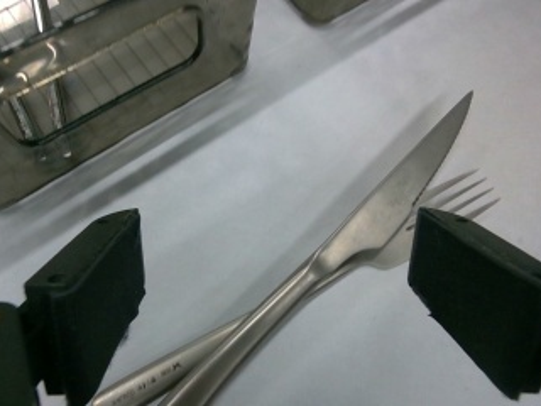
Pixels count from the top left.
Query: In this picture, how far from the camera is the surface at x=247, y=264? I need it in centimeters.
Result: About 16.7 cm.
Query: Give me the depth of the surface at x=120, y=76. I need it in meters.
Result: About 0.186 m.
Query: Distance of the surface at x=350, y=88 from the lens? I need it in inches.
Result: About 8.1 in.
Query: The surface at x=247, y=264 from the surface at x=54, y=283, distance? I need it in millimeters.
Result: About 109 mm.
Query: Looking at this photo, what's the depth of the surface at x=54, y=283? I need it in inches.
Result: About 2.5 in.
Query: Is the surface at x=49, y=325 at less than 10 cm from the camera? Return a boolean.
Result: True
